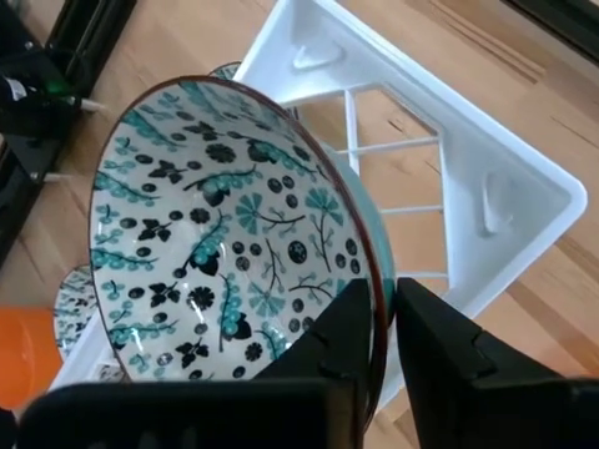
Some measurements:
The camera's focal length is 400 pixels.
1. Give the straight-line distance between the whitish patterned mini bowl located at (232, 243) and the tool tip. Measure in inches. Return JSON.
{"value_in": 2.9}
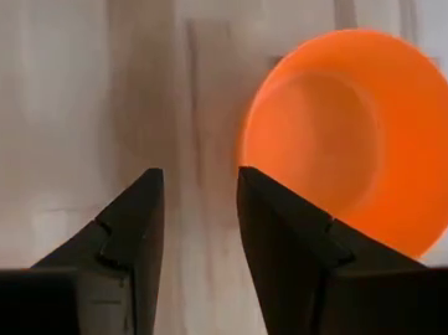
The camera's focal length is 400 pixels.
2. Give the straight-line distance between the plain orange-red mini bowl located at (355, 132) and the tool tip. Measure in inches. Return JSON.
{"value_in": 6.5}
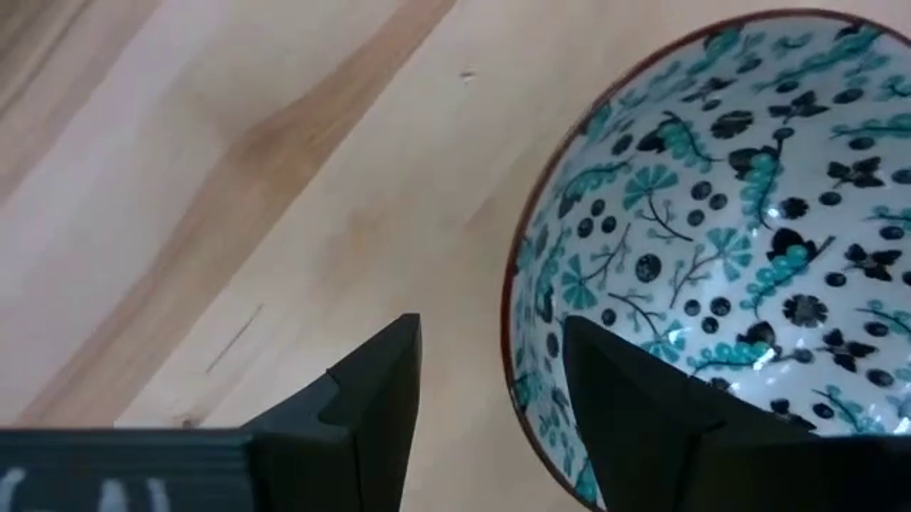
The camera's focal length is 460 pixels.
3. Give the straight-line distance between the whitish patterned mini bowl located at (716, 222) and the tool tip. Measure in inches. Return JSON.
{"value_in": 3.3}
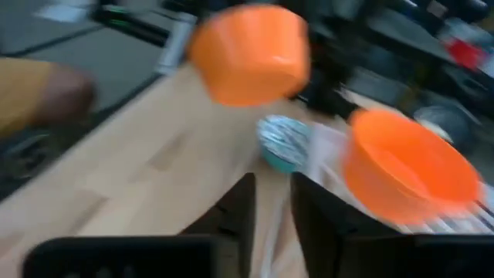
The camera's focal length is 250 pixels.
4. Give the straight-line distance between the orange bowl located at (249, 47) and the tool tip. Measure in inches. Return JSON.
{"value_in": 5.1}
